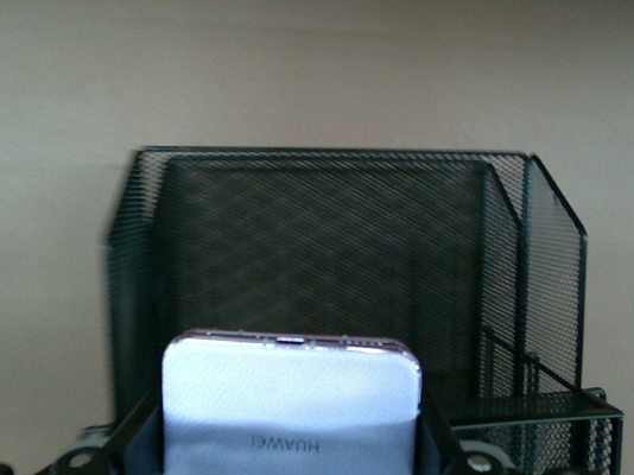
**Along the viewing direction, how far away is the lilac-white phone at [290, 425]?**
~129 mm

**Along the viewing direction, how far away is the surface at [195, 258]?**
~338 mm

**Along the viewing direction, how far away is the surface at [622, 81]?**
~368 mm

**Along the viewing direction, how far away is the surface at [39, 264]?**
~330 mm

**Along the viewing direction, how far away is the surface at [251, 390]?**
~129 mm

